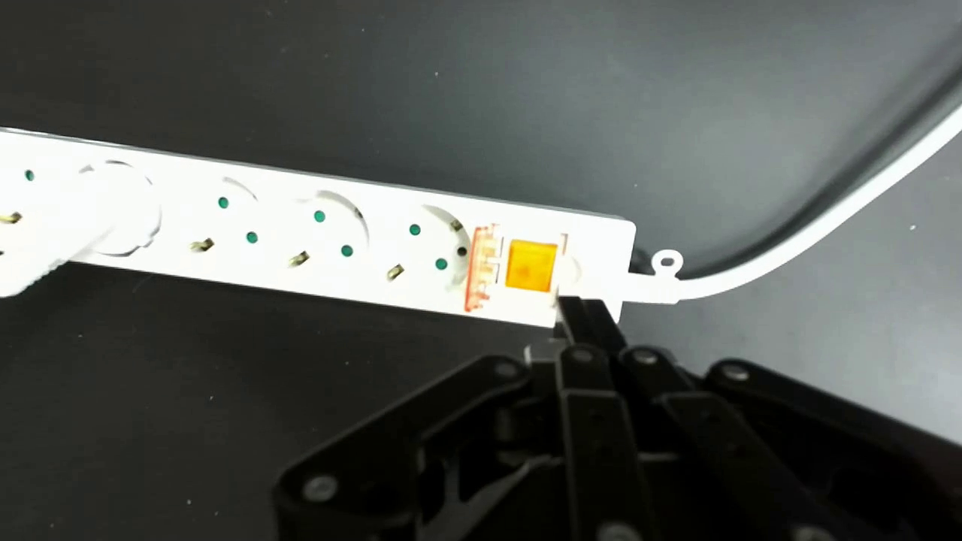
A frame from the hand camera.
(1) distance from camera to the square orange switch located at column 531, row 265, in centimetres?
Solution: 23.0 centimetres.
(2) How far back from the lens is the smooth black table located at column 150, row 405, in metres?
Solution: 0.282 metres.
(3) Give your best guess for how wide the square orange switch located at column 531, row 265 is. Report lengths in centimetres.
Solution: 1.9 centimetres.
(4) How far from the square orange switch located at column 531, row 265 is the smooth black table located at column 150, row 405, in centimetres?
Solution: 20.9 centimetres.
